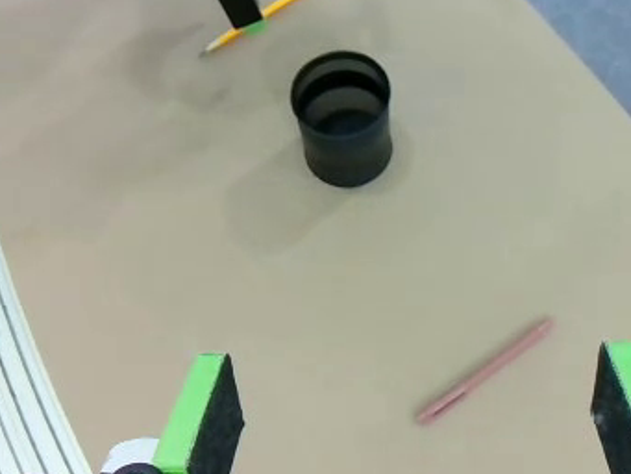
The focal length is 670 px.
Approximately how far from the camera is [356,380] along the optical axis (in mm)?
550

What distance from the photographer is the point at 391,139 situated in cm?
58.5

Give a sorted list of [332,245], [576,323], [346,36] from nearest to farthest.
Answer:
[576,323], [332,245], [346,36]

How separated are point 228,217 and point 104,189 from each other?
13.3 centimetres

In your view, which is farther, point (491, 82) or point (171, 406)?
point (491, 82)

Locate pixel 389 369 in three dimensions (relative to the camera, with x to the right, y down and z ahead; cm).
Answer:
(5.9, 11.0, 54.9)

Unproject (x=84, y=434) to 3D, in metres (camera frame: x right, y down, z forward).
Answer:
(-0.208, 0.176, 0.560)

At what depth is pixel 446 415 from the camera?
53.0 cm

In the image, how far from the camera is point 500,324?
1.801ft

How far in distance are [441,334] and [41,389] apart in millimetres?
459

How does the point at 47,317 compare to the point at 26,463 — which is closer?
the point at 47,317

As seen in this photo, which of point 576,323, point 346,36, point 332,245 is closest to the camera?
point 576,323

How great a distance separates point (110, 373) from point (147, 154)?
0.698 feet

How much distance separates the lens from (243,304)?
22.98 inches

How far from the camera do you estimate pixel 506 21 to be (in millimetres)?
651

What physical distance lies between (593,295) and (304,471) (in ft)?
0.937

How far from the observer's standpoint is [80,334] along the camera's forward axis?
0.592 metres

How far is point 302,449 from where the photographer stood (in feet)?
1.759

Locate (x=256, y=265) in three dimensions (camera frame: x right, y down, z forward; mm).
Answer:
(-53, 26, 594)

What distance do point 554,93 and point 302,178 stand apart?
0.258 metres

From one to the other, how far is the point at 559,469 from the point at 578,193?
0.811ft

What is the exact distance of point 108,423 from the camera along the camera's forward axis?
0.561 meters
